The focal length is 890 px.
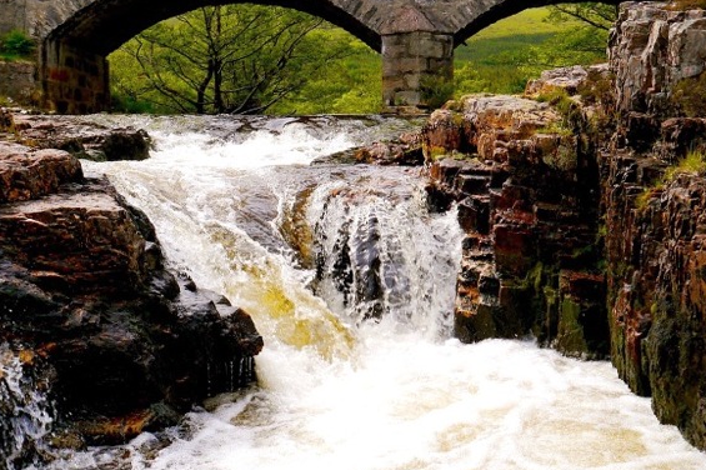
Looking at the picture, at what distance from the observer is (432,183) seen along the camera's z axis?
28.8ft

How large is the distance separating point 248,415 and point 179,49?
17.9 m

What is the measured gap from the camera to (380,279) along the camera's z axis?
323 inches

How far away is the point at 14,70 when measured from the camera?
51.6 feet

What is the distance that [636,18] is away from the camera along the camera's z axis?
721cm

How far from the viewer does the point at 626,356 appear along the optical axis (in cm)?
644

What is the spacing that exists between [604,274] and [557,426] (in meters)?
2.12

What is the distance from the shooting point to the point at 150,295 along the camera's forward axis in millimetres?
6192

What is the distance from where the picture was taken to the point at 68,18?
1586 centimetres

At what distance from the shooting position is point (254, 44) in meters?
22.9

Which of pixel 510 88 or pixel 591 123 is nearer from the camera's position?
pixel 591 123

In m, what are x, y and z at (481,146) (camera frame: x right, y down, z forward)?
(1.28, -0.88, 8.81)

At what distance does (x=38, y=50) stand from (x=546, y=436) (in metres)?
13.3

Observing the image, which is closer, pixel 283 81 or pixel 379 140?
pixel 379 140

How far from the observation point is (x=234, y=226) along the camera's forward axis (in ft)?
29.1

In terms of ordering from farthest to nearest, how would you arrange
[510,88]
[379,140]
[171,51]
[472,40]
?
[472,40] → [171,51] → [510,88] → [379,140]

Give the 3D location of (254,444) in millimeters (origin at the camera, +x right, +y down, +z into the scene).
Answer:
(-603, 1290, 5618)

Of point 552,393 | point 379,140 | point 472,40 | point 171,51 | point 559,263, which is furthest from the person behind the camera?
point 472,40

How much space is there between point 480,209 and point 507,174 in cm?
42

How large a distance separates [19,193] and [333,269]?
10.0 feet

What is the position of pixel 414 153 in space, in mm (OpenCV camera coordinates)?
(791, -1054, 11438)

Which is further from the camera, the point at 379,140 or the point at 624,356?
the point at 379,140

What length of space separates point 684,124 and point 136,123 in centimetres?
933
